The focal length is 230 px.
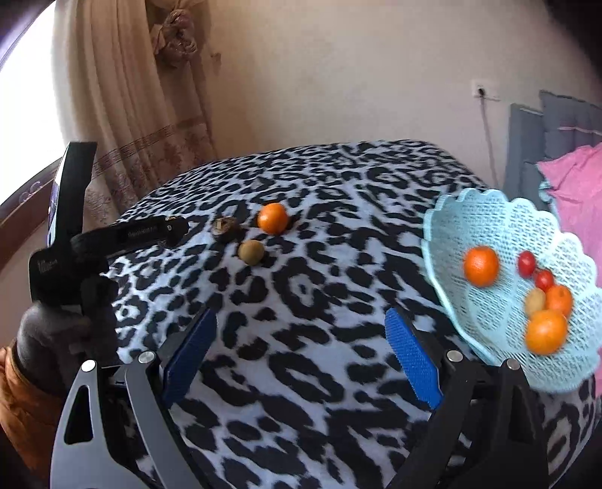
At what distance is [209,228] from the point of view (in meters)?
0.324

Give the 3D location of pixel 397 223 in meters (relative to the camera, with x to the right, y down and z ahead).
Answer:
(0.117, -0.027, 0.254)

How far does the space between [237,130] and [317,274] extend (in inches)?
47.67

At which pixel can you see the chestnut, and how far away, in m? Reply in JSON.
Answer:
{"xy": [225, 227], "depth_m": 0.286}

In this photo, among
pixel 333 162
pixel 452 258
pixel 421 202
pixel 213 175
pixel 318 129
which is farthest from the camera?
pixel 318 129

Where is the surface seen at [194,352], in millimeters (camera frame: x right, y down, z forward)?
(-44, 44, 83)

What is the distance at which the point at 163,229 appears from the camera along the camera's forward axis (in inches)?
7.23

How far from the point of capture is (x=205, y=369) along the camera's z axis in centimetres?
16.0

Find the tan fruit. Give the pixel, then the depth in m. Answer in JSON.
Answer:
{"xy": [250, 252], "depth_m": 0.240}

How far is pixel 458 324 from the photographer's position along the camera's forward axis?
0.102 meters

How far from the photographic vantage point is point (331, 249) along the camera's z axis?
24.3cm

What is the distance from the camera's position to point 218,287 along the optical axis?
0.762 feet

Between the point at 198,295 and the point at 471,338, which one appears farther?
the point at 198,295

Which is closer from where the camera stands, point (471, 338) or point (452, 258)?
point (471, 338)

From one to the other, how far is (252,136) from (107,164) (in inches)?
31.33

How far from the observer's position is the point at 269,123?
1.096m

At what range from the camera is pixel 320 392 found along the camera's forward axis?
0.135 metres

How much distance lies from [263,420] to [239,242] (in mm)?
211

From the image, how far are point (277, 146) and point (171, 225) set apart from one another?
42.91 inches

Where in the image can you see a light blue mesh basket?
[470,225]
